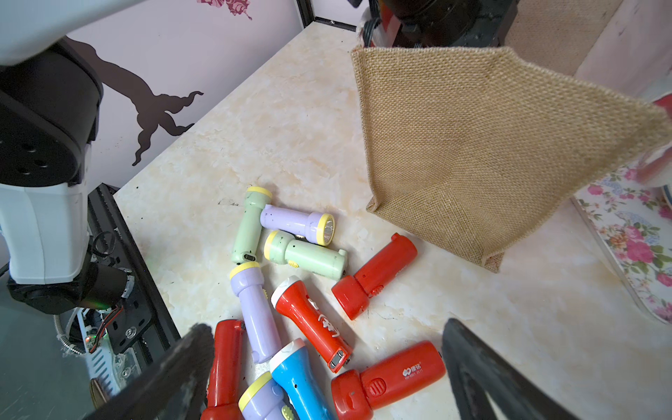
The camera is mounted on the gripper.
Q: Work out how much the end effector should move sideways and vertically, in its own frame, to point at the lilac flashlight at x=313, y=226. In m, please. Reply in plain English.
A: It's 0.022 meters to the left and 0.096 meters down.
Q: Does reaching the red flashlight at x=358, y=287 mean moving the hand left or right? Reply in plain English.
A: Right, no doubt.
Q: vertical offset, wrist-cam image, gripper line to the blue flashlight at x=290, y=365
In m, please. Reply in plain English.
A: That's 0.189 meters down, gripper frame.
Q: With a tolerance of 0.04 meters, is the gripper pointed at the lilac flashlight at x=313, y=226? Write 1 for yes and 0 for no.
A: 0
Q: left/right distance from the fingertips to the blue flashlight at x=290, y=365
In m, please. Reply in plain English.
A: I'd say 0.043 meters to the left.
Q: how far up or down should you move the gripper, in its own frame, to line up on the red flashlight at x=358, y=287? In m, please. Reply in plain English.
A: For the arm to point straight at the red flashlight at x=358, y=287, its up/down shift in the gripper frame is 0.134 meters down.
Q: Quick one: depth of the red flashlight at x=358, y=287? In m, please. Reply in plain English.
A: The depth is 0.296 meters.
